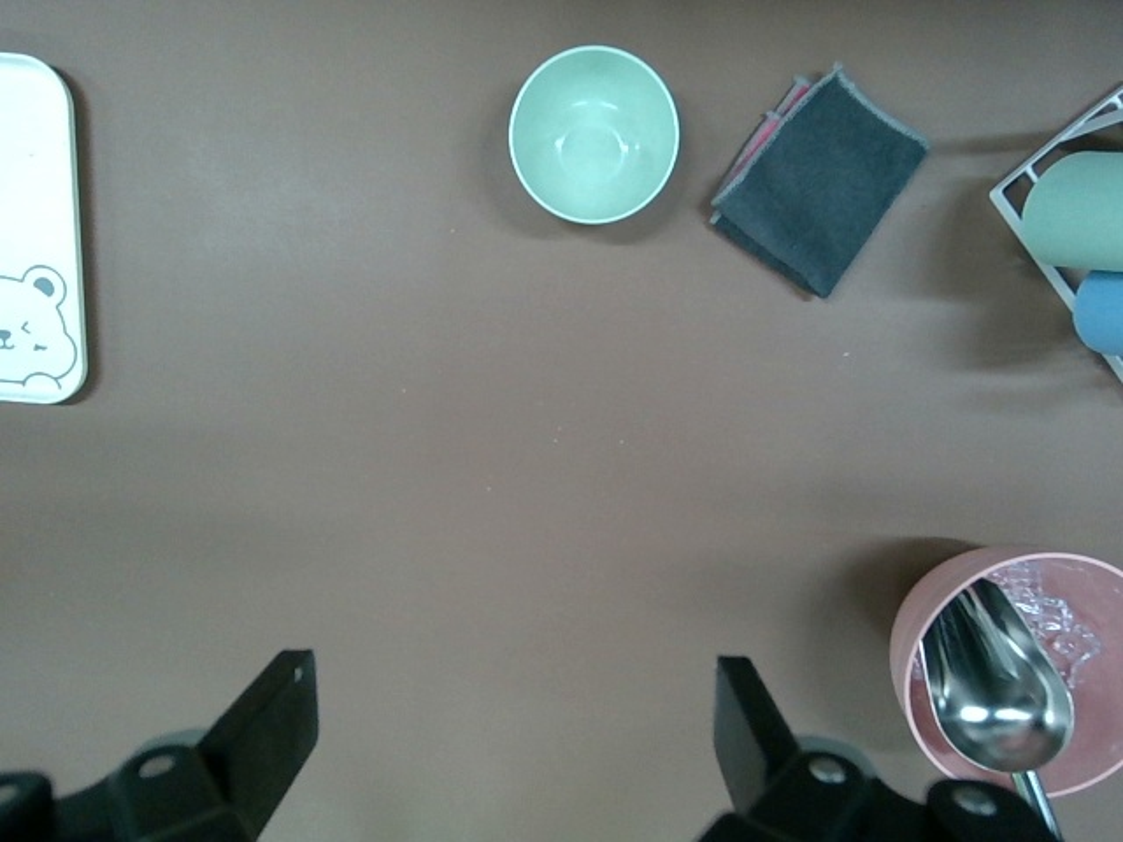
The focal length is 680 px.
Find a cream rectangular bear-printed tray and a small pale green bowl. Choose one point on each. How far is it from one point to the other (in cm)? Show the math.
Cream rectangular bear-printed tray: at (41, 246), depth ≈ 54.1 cm
Small pale green bowl: at (593, 118), depth ≈ 51.5 cm
Difference in the image plane ≈ 45.3 cm
Depth difference = 54.1 - 51.5 = 2.6 cm
Straight-line distance = √(difference in the image plane² + depth difference²) = √(45.3² + 2.6²) = 45.4 cm
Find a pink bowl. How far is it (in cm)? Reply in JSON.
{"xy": [1078, 579], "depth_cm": 53.6}
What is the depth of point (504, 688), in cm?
60.8
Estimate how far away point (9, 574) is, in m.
0.592
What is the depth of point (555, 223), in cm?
54.2
